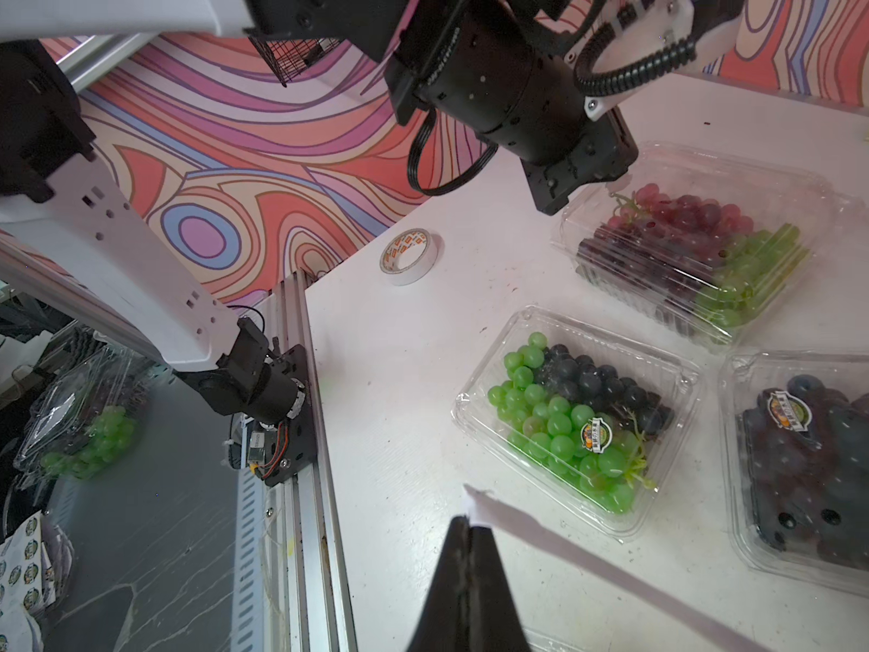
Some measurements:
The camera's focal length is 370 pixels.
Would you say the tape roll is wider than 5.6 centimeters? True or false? true
